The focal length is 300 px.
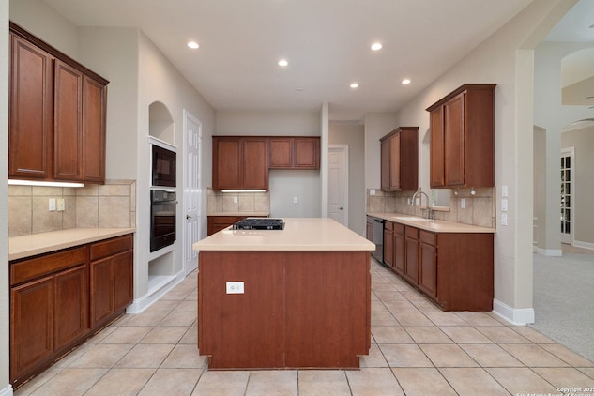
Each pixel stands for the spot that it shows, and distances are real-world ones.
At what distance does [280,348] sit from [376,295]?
6.65ft

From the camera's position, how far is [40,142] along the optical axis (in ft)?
7.62

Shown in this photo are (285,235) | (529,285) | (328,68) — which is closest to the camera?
(285,235)

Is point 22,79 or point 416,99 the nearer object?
point 22,79

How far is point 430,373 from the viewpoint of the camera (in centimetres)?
205

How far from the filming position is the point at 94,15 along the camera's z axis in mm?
2919

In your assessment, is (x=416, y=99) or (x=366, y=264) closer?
(x=366, y=264)

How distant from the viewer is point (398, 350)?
2.37 m

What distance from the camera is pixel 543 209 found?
19.8ft

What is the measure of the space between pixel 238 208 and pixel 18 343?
438cm

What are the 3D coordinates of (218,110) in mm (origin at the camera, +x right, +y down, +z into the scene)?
(-1598, -1779, 6094)

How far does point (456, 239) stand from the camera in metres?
3.19

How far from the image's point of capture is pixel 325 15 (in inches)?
114

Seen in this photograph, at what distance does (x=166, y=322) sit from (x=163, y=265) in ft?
4.37

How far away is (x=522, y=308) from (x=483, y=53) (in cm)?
271

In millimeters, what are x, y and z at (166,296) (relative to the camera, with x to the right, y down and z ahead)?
(-1603, 1205, 3691)

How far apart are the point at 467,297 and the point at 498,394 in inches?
58.5

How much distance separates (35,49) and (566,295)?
5.88 metres

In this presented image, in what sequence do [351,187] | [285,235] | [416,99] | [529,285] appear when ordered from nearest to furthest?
[285,235] → [529,285] → [416,99] → [351,187]

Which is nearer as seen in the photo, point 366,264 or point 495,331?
point 366,264

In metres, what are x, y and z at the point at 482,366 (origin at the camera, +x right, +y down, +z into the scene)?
(1.32, 1.20, 2.14)

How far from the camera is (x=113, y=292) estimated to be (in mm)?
2758

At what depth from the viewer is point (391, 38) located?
3317 millimetres
